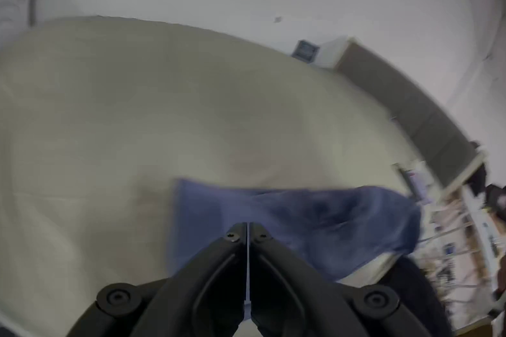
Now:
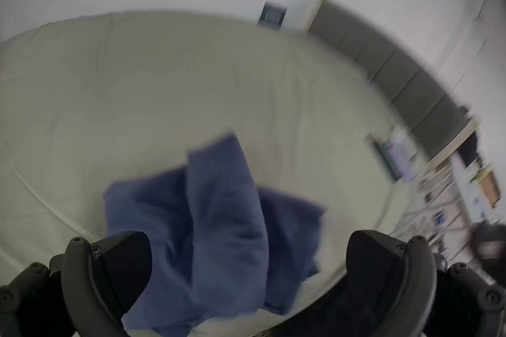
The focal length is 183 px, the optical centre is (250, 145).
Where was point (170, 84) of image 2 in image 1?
[250, 108]
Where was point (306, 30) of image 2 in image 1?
[336, 68]
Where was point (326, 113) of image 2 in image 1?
[363, 145]
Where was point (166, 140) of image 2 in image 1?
[261, 153]
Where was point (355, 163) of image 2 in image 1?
[387, 186]
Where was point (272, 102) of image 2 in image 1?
[326, 132]
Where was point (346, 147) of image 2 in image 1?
[379, 173]
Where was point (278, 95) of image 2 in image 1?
[328, 127]
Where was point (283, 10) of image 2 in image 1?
[315, 48]
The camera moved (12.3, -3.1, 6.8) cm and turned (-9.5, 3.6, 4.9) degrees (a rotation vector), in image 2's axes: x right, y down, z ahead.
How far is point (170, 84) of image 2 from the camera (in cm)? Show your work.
In image 1: (250, 108)
Lens distortion: too large to triangulate
Depth ≈ 32.8 cm
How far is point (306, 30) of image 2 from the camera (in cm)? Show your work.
In image 1: (336, 68)
Lens distortion: too large to triangulate
Depth ≈ 113.4 cm
